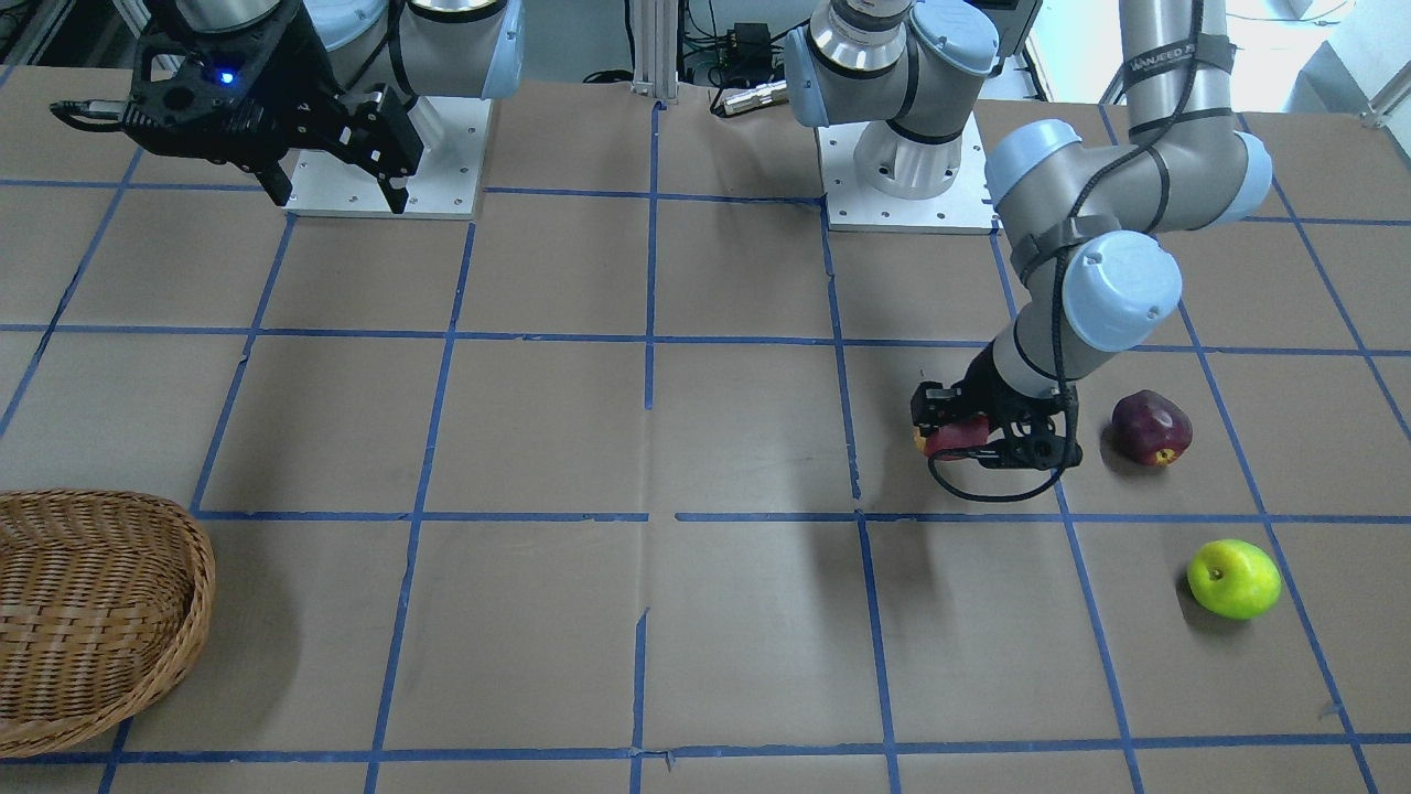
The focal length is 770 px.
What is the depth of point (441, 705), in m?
0.746
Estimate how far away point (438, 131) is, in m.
1.073
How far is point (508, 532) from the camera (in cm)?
83.7
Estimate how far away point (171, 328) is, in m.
0.944
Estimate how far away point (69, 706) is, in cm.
71.3
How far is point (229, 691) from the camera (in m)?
0.744
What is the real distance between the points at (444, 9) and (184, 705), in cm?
77.5
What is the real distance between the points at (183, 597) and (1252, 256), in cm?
139.6
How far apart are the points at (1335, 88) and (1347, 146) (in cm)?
169.9
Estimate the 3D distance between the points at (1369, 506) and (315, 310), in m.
1.293
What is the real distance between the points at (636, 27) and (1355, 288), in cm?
107.1
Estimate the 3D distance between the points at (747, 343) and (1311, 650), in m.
0.698
